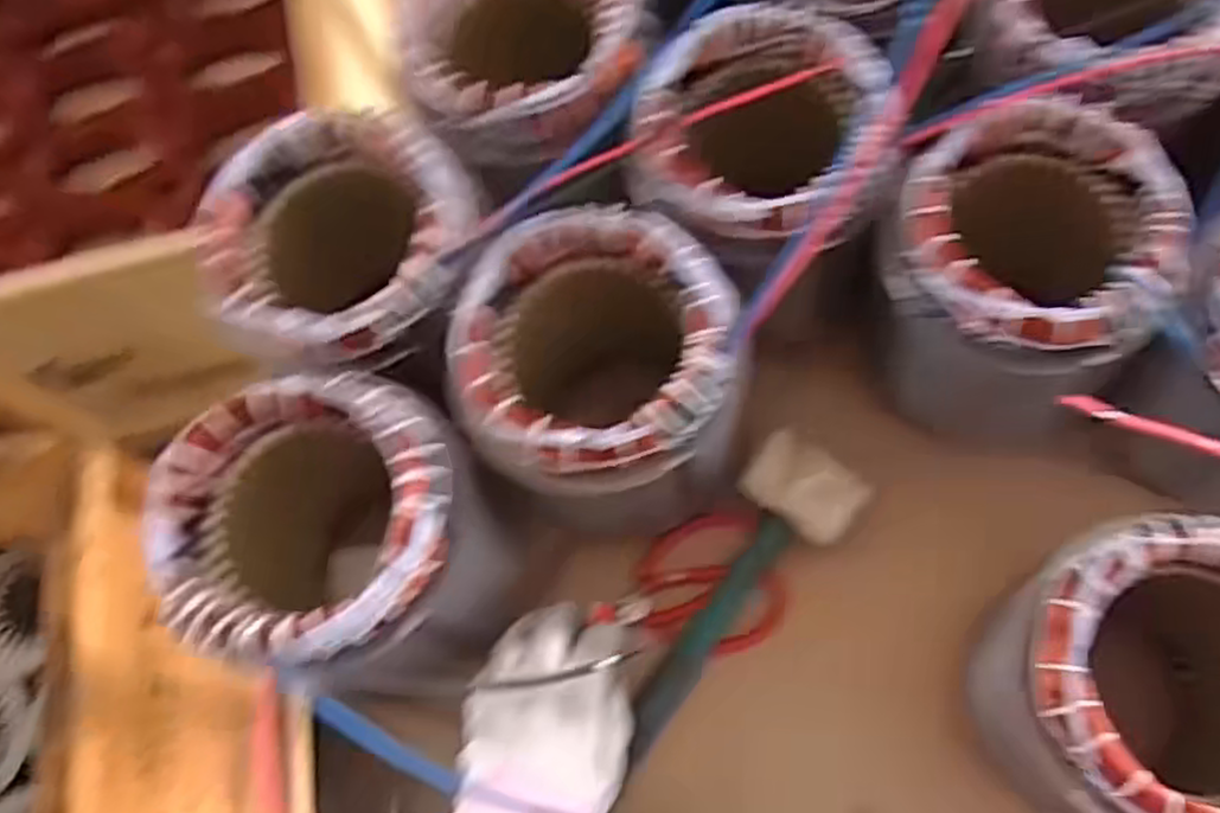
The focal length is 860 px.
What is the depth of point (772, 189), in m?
0.457
